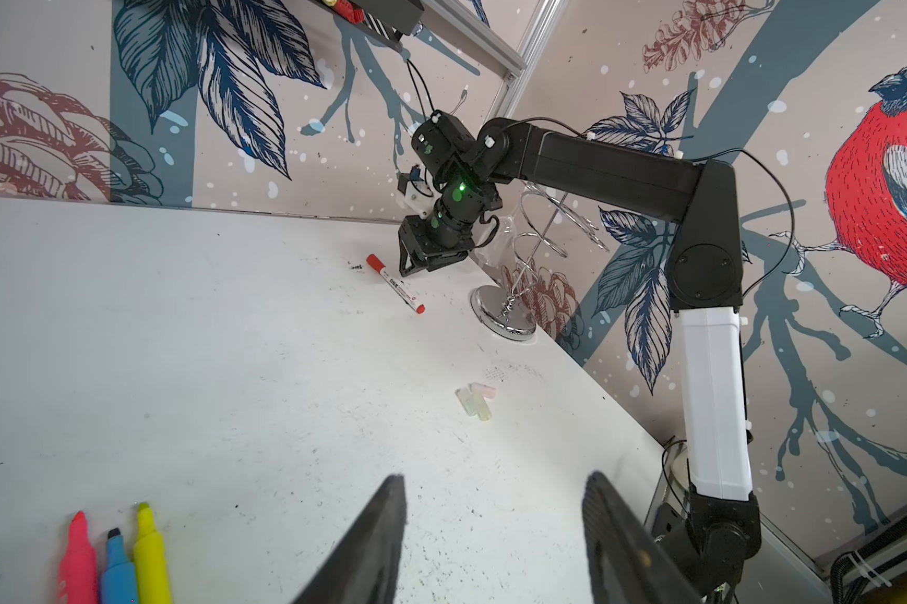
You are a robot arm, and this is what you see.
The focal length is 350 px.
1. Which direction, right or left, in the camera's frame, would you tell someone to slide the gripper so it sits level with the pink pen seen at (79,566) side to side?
left
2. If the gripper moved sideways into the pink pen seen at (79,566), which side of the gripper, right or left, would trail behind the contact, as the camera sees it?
right
